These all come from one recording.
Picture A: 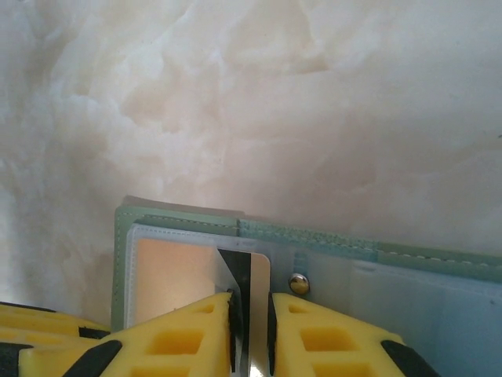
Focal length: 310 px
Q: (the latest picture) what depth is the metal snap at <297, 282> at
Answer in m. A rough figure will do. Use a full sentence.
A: Looking through the camera, the metal snap at <297, 282> is about 0.09 metres away.
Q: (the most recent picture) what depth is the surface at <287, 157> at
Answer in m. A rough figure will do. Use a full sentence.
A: The z-distance from the camera to the surface at <287, 157> is 0.09 metres.
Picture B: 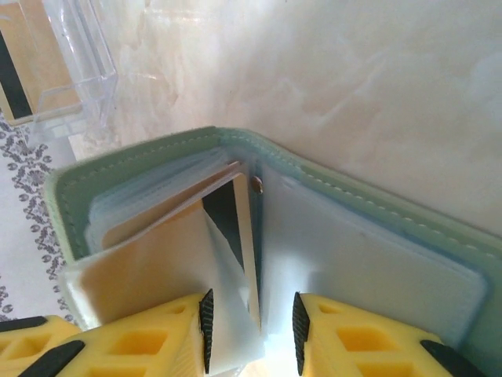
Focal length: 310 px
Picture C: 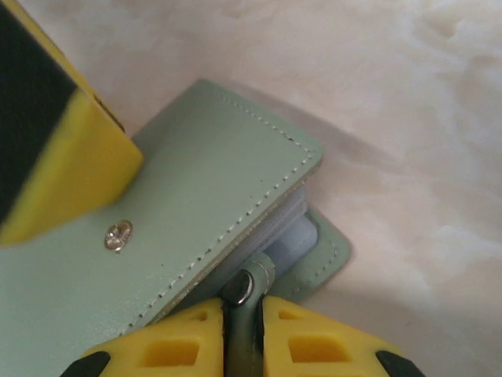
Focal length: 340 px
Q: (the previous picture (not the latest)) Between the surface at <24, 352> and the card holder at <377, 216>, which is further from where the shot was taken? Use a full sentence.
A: Comparing the surface at <24, 352> and the card holder at <377, 216>, the more distant object is the surface at <24, 352>.
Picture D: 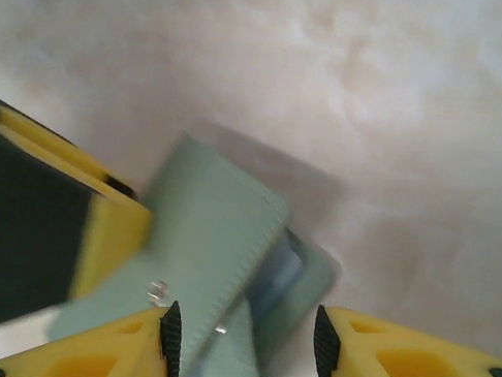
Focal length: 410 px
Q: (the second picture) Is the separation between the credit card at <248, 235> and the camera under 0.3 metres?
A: yep
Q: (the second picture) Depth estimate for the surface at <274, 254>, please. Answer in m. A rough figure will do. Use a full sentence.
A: The depth of the surface at <274, 254> is 0.11 metres.
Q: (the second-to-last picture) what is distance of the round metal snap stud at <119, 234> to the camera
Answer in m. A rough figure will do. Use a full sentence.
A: Along the camera's viewing axis, the round metal snap stud at <119, 234> is 0.09 metres out.
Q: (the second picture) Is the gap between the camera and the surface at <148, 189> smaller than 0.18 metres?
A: yep
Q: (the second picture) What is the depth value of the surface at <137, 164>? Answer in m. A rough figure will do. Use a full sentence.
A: The distance between the lens and the surface at <137, 164> is 0.08 metres.
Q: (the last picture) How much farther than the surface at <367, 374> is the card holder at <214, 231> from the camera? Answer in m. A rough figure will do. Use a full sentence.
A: The camera's distance to the card holder at <214, 231> is greater than its distance to the surface at <367, 374> by 0.07 metres.
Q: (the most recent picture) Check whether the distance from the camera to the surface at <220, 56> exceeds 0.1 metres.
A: yep
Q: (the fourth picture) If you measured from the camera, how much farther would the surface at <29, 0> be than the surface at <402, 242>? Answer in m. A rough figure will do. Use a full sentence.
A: Depth-wise, the surface at <29, 0> exceeds the surface at <402, 242> by 0.17 metres.
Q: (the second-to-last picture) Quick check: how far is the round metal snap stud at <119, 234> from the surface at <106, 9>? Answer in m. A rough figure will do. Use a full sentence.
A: The 3D distance between the round metal snap stud at <119, 234> and the surface at <106, 9> comes to 0.15 metres.
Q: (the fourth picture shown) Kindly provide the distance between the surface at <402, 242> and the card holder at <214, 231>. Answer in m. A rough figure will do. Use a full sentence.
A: The surface at <402, 242> and the card holder at <214, 231> are 0.06 metres apart.
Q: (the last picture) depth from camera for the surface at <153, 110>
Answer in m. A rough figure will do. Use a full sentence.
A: Judging by eye, the surface at <153, 110> is 0.20 metres from the camera.
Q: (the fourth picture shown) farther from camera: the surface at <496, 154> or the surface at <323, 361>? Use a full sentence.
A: Measured from the camera, the farther of the surface at <496, 154> and the surface at <323, 361> is the surface at <496, 154>.
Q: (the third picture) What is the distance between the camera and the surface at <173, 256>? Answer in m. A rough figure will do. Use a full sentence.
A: The distance between the lens and the surface at <173, 256> is 0.08 metres.
